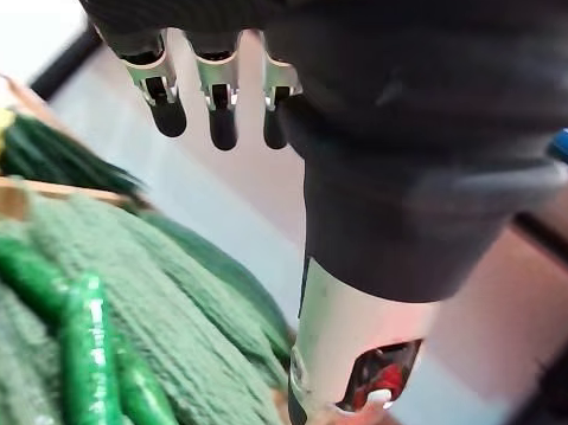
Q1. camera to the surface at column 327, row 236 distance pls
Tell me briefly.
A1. About 7.6 cm from the camera.

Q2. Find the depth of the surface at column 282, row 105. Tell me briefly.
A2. Looks like 7.9 cm.

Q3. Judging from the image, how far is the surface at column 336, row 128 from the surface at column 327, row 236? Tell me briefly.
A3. 2.3 cm or so.

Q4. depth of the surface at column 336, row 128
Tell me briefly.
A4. Maybe 6.5 cm.

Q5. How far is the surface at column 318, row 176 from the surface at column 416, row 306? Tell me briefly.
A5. Straight line: 3.5 cm.

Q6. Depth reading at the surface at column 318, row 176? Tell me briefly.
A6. It's 6.9 cm away.

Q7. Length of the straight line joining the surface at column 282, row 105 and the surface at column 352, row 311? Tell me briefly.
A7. About 4.8 cm, straight-line.

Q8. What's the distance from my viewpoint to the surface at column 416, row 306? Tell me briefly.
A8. About 7.6 cm.

